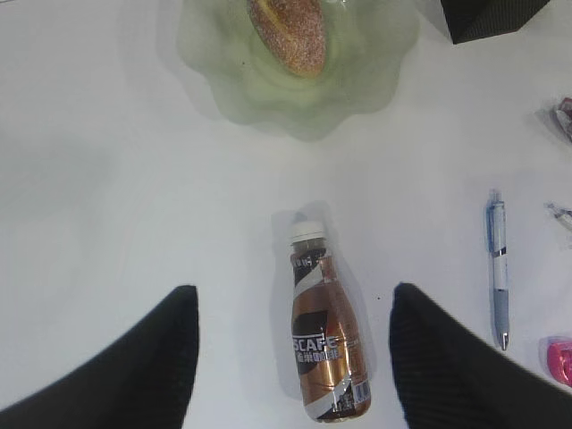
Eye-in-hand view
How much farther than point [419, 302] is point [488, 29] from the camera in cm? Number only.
33.5

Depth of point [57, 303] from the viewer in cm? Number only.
41.3

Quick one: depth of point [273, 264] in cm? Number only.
42.3

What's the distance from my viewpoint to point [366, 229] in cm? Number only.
43.0

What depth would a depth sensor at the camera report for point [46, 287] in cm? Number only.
41.5

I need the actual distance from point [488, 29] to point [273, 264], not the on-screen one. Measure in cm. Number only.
31.5

